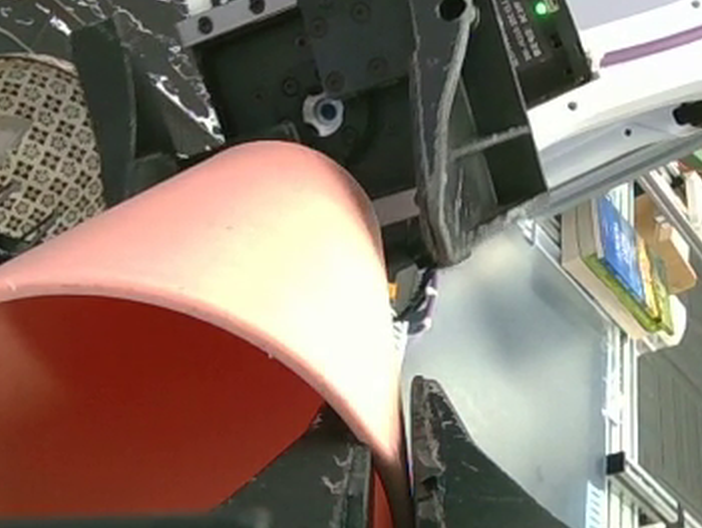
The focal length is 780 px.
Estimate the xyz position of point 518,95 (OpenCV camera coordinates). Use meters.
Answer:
(0.051, -0.051, 0.235)

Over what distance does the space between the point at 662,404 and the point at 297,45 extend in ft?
10.512

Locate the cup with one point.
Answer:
(145, 300)

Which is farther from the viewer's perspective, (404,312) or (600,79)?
(404,312)

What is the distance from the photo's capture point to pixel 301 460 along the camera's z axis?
9.8 centimetres

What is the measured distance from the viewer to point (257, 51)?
0.270 m

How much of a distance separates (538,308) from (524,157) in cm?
77.4

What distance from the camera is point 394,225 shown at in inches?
10.44

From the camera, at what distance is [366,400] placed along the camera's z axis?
10.6 cm

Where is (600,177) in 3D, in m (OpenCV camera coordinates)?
(0.323, -0.111, 0.993)

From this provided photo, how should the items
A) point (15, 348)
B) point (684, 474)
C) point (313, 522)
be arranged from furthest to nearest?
point (684, 474), point (15, 348), point (313, 522)

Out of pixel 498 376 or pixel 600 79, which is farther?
pixel 498 376

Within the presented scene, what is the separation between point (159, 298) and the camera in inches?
3.82

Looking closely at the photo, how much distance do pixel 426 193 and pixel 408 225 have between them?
0.079 m

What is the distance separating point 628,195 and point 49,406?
1222 millimetres

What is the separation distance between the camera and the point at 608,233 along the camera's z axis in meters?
1.098

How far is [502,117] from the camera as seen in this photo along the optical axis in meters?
0.237

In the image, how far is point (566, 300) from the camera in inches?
41.49
